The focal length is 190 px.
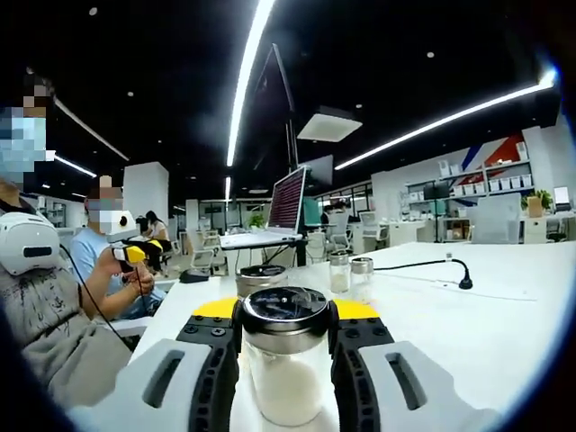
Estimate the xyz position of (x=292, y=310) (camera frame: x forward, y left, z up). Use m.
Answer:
(0.095, -0.003, -0.052)

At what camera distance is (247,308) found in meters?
0.096

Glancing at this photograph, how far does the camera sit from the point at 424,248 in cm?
71.3

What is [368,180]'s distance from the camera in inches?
196.72

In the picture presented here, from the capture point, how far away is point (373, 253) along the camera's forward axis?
0.803m

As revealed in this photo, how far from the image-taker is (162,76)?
152.4 centimetres

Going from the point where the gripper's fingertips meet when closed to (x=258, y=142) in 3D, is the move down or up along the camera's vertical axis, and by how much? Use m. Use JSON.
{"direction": "up", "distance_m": 0.404}

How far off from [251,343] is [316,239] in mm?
2068

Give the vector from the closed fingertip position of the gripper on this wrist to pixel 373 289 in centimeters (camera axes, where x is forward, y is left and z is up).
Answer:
(25.6, -19.1, -11.7)

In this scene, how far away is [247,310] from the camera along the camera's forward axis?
0.094m

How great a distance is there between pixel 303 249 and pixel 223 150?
3.885 meters

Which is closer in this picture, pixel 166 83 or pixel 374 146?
pixel 166 83

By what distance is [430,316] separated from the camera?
207mm

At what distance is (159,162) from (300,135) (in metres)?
3.537

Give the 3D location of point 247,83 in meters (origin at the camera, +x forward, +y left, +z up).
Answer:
(1.768, 0.447, 1.516)

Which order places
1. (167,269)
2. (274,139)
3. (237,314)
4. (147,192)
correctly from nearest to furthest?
(237,314), (274,139), (167,269), (147,192)

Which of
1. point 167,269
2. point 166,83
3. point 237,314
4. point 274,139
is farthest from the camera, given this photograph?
point 167,269

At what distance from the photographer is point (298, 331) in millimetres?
83

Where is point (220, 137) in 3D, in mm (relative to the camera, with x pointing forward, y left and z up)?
(3407, 1296, 1553)

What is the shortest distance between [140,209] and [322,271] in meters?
4.510

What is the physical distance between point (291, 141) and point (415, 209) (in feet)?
15.309

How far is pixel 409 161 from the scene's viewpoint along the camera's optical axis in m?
4.214

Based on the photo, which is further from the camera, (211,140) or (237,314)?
(211,140)

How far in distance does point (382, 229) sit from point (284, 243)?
3.202m

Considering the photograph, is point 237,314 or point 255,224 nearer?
point 237,314

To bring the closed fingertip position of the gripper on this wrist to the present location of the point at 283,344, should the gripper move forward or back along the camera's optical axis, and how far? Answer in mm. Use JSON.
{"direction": "back", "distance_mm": 46}

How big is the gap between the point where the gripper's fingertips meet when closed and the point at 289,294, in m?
0.016
